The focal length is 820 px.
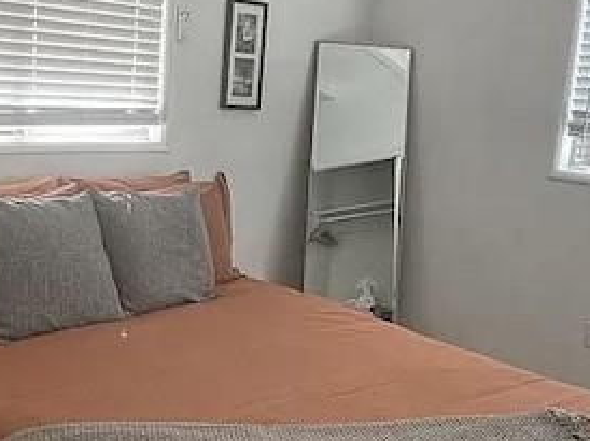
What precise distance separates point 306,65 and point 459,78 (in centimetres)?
72

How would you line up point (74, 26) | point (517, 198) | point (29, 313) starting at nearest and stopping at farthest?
1. point (29, 313)
2. point (74, 26)
3. point (517, 198)

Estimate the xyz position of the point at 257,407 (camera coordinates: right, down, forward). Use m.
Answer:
(-0.10, 0.47, 2.04)

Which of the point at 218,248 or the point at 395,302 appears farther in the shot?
the point at 395,302

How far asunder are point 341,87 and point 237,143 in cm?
62

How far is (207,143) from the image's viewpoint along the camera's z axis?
3576 mm

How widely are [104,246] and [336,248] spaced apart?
1.60 metres

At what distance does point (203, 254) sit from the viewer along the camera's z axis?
296 centimetres

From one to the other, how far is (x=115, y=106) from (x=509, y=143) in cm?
176

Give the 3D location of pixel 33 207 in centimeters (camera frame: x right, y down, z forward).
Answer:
(-82, -4, 254)

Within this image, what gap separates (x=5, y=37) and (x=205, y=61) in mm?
890

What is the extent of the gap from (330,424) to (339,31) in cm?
253

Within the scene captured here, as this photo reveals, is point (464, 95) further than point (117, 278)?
Yes

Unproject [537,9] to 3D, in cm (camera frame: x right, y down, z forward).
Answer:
(104, -91, 361)

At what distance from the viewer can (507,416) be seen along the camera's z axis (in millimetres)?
2099

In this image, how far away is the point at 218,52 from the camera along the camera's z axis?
3.52m

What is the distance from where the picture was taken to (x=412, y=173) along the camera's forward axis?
4129 mm

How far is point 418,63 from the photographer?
4057 millimetres

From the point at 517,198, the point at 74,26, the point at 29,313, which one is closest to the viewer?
the point at 29,313

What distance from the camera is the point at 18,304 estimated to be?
7.86ft

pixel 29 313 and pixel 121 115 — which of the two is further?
pixel 121 115

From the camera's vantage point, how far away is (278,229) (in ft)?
13.0

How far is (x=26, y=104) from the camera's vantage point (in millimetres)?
2981
